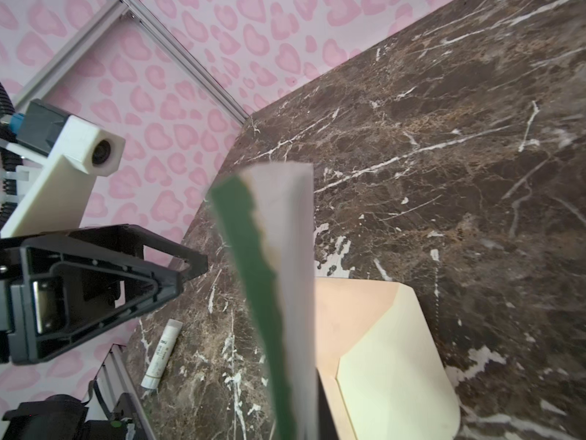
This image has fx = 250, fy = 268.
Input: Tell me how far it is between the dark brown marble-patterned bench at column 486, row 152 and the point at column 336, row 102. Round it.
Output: I get 0.30 m.
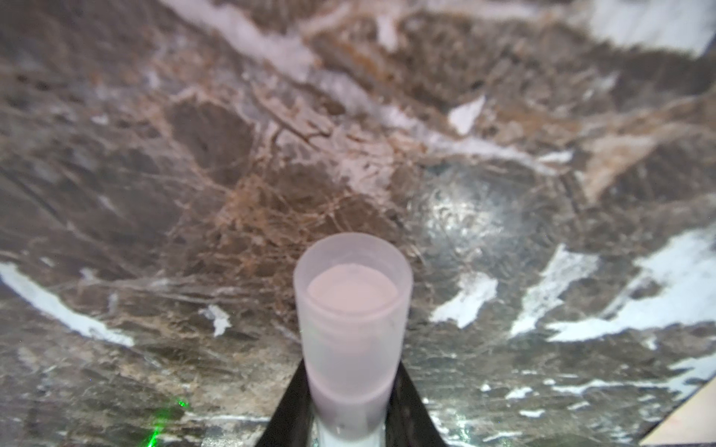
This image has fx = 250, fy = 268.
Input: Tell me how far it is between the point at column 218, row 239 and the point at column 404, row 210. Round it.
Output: I get 0.05 m.
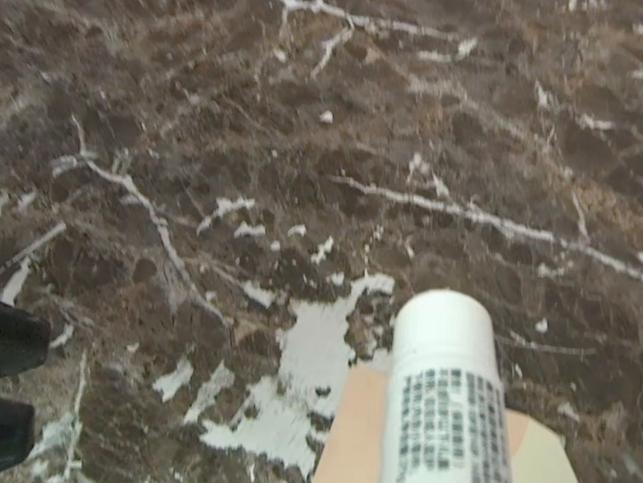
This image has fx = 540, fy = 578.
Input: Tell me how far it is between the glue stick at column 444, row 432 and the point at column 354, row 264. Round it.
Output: I get 0.28 m.
